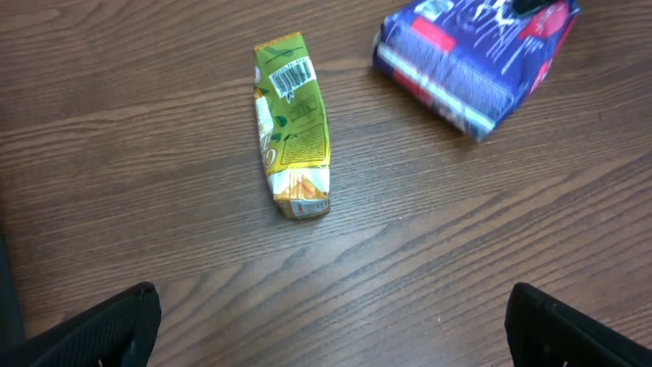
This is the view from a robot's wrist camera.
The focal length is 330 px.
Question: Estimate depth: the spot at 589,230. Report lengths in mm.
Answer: 281 mm

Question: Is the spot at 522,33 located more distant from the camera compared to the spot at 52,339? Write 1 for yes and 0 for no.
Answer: 1

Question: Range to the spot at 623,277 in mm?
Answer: 272 mm

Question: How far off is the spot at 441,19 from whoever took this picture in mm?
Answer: 266 mm

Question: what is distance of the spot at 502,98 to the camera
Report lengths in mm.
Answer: 246 mm

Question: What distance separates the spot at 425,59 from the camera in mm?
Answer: 262 mm

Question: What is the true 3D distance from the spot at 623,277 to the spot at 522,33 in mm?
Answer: 219 mm

